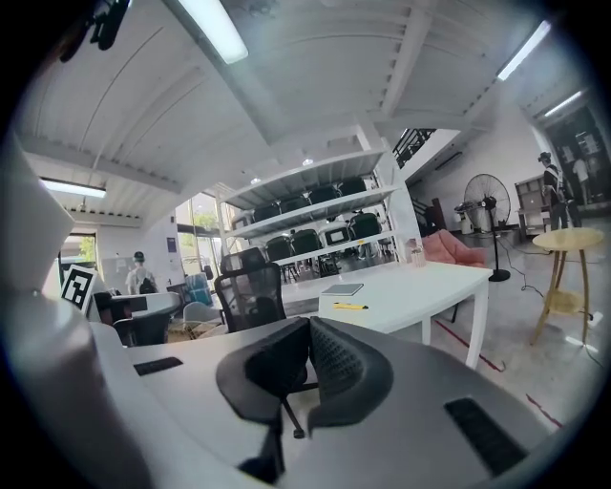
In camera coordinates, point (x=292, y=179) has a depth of 62.9 inches.
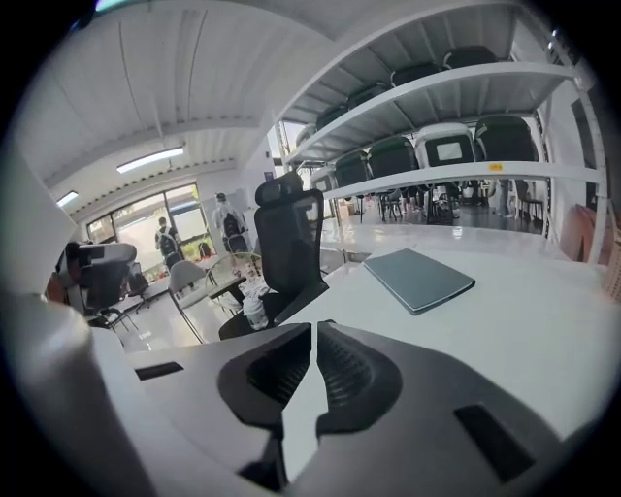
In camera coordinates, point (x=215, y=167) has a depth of 142.8 inches.
